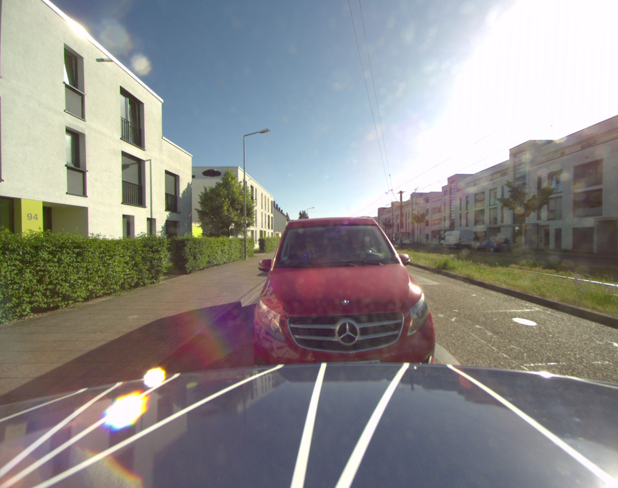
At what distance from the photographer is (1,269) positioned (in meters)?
4.29

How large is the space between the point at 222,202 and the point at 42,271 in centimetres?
1217

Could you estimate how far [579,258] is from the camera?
16557mm

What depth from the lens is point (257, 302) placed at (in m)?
2.92

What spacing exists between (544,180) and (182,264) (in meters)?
36.4

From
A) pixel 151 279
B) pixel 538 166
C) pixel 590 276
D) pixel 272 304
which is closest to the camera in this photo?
pixel 272 304

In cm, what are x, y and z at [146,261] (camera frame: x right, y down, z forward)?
(-468, 51, 747)

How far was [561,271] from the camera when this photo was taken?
9.95 m

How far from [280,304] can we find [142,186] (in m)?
13.4

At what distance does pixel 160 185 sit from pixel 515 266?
19.3 metres

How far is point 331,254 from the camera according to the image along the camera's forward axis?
5.90 meters

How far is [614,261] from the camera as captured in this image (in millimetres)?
14829

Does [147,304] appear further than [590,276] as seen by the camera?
No

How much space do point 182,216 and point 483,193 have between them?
43.0 metres

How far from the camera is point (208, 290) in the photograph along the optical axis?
768 centimetres

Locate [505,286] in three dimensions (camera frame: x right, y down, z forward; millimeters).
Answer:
(5479, 1182, 6439)

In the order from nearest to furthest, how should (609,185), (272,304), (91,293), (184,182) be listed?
(272,304)
(91,293)
(184,182)
(609,185)

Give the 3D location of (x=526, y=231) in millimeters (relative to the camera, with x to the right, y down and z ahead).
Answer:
(23738, -1328, 24988)

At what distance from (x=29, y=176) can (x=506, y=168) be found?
45575mm

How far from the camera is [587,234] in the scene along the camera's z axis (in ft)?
70.8

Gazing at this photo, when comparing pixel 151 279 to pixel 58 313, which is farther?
pixel 151 279

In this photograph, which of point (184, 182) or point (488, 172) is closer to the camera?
point (184, 182)

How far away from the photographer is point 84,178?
967cm
